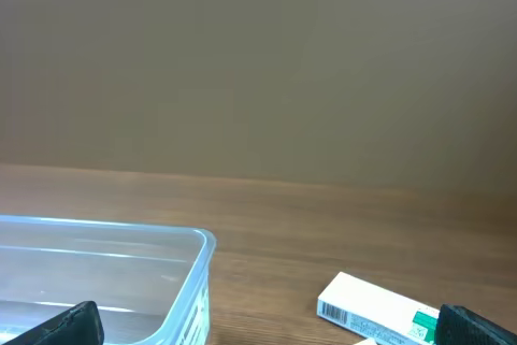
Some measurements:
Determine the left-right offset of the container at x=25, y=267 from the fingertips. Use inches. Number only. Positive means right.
-9.6
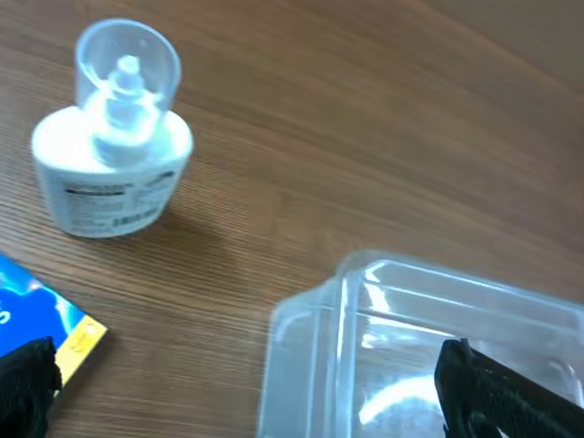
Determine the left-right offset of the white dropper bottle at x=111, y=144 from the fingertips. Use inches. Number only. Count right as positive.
-1.9
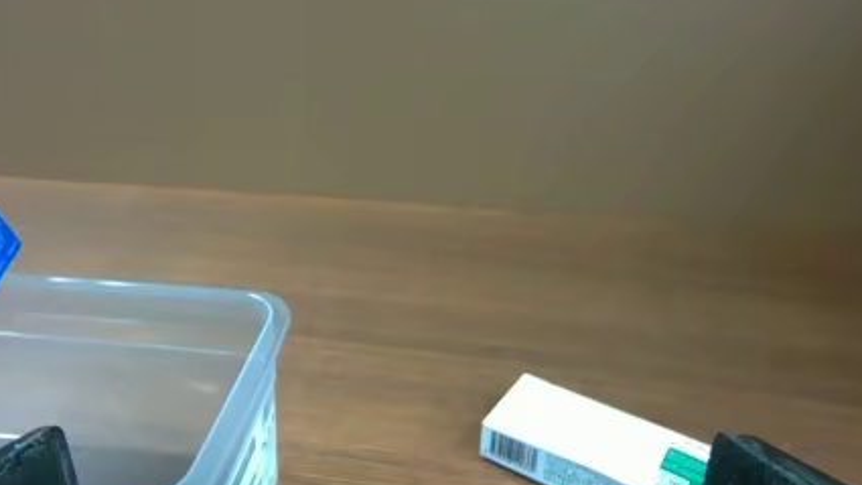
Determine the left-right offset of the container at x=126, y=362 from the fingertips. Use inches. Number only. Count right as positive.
-5.4
